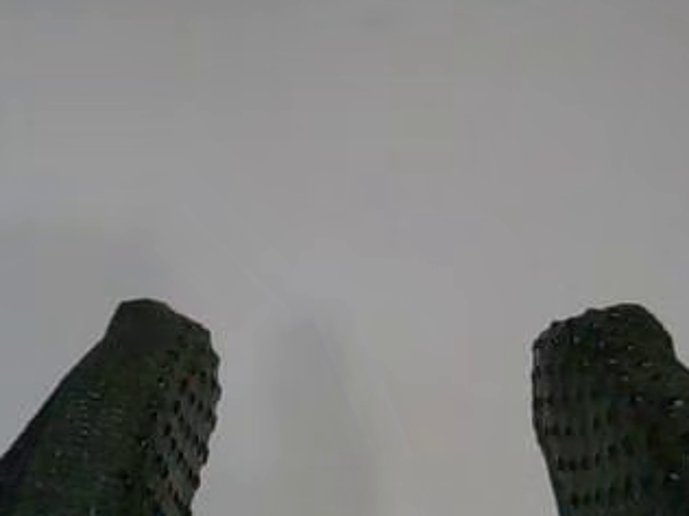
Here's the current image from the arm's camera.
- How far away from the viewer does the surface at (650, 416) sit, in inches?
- That's 3.0 in.
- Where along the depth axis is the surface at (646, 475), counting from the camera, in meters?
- The depth is 0.075 m.
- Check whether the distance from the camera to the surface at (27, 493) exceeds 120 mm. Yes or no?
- No
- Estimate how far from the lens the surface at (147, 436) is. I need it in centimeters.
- The depth is 7.2 cm.
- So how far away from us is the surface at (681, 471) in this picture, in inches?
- About 2.8 in.
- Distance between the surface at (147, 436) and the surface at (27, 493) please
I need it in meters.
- About 0.012 m, straight-line.
